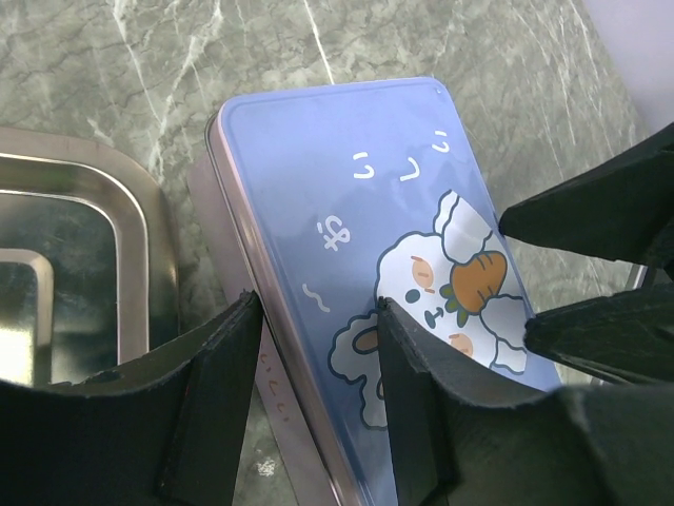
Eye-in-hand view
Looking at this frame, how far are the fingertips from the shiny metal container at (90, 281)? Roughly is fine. 9 cm.
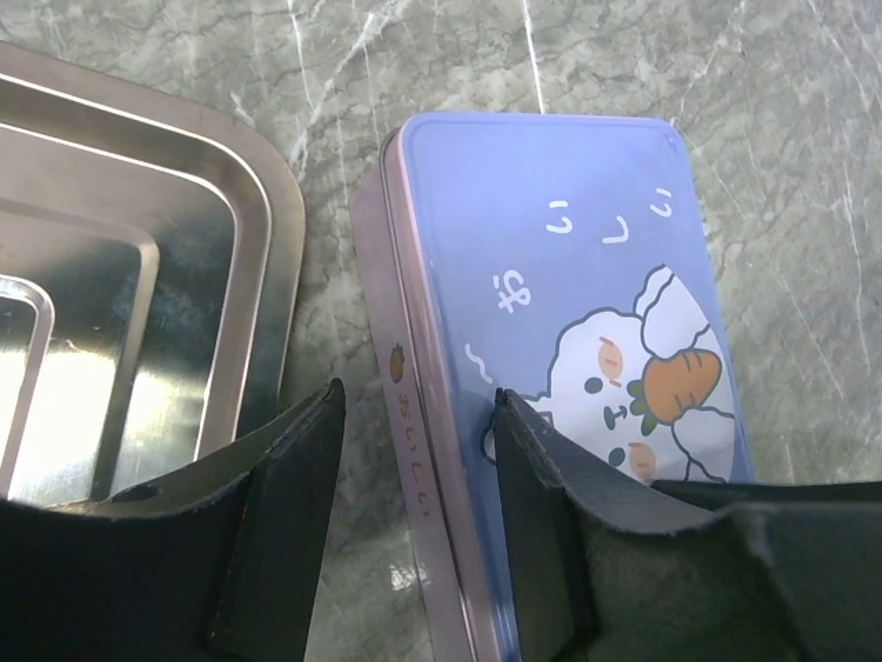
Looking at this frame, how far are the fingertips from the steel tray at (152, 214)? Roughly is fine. 10 cm.
